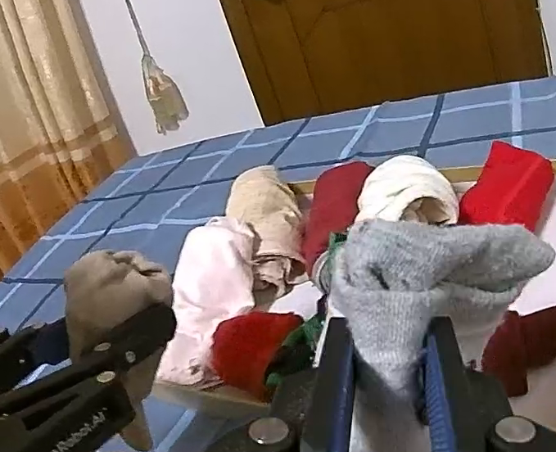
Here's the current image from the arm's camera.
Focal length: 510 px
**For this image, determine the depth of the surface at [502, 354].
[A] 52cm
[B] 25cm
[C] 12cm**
B

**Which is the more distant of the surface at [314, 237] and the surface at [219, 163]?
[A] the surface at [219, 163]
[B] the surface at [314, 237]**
A

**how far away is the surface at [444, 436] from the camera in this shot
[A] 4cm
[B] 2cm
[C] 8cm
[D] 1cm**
C

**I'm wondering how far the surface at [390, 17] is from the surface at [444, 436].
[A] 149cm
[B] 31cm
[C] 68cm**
A

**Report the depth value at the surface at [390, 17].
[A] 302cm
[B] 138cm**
B

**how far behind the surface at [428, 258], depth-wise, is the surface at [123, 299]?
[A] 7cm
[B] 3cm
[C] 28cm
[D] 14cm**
A

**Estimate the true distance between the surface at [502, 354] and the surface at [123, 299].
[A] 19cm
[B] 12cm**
A

